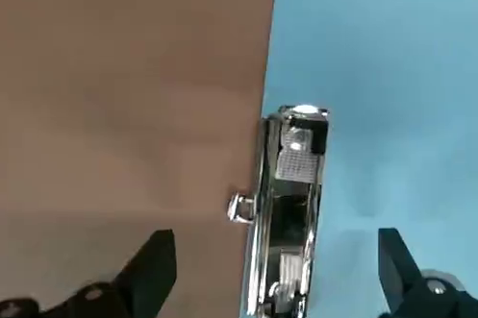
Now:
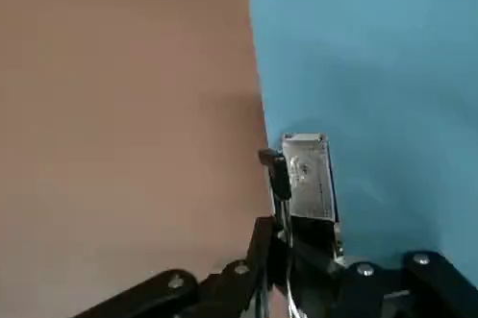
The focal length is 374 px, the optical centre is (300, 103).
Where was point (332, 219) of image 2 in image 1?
moved
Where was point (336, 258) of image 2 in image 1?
moved
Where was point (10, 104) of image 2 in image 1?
out of view
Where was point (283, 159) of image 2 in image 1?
moved
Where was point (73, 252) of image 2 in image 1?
out of view
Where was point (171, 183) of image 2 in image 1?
out of view
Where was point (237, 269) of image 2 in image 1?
on the gripper
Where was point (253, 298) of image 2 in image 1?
on the gripper
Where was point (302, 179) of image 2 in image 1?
moved
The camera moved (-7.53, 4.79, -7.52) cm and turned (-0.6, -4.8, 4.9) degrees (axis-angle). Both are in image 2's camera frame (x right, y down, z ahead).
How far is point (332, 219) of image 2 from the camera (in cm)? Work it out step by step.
In image 1: it moved, so can't triangulate
Depth: about 14.0 cm
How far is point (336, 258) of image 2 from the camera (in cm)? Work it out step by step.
In image 1: it moved, so can't triangulate
Depth: about 14.3 cm
